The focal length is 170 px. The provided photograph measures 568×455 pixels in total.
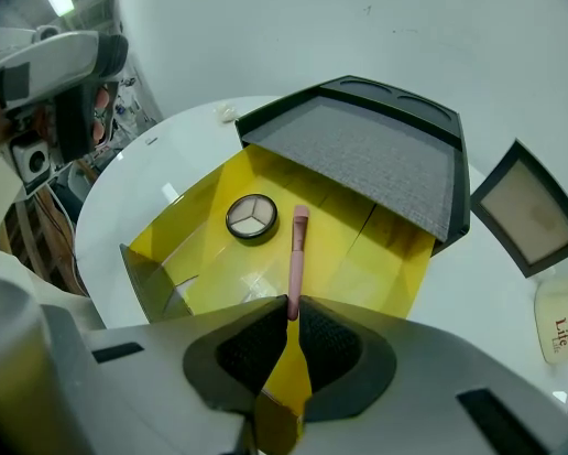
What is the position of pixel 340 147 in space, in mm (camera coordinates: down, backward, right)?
(-72, -134, 50)

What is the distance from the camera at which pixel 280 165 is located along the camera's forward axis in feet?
0.683

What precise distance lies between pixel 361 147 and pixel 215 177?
0.477 ft

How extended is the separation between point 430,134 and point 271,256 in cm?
22.8

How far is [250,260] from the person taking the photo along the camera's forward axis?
15.3 centimetres

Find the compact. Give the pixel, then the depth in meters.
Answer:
(250, 217), 0.155 meters

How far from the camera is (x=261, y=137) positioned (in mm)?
154

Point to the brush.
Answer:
(296, 252)

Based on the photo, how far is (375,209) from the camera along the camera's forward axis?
16.0 cm

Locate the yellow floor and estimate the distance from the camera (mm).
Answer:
[373,270], 134 mm

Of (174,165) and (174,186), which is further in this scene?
(174,165)

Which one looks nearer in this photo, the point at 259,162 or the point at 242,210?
the point at 242,210

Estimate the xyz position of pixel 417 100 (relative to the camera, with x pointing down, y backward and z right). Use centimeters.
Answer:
(-18.8, -16.3, 19.8)

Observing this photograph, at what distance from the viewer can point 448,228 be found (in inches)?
3.25

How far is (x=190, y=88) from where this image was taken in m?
0.726

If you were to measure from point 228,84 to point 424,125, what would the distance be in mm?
721

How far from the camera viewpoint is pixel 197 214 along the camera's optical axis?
0.546ft

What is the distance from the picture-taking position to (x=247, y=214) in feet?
0.516

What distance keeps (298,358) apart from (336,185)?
0.569ft

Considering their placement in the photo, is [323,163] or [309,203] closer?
[323,163]
